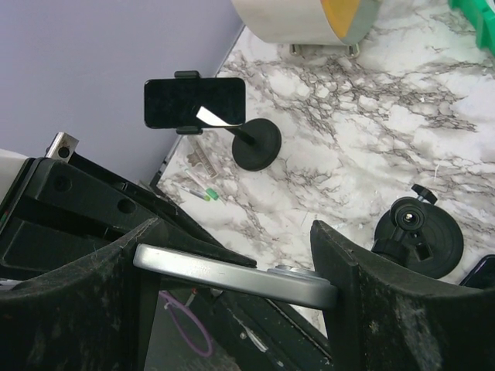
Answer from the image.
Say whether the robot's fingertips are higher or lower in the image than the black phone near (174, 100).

Lower

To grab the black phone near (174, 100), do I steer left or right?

Left

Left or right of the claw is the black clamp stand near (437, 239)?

Right

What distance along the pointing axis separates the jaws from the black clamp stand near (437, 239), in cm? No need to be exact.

13cm

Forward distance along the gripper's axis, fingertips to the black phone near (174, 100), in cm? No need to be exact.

29cm

